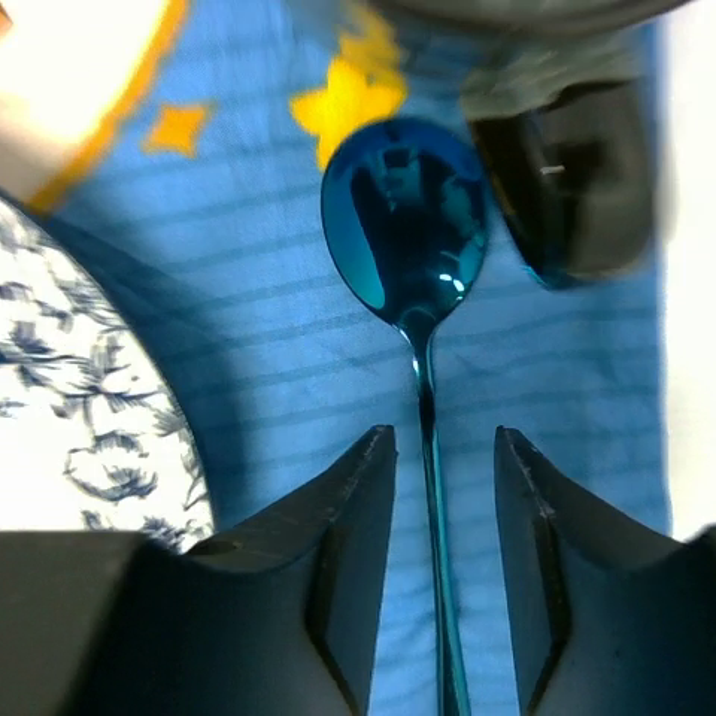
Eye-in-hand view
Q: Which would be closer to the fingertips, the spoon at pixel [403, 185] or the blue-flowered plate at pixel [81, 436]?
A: It's the spoon.
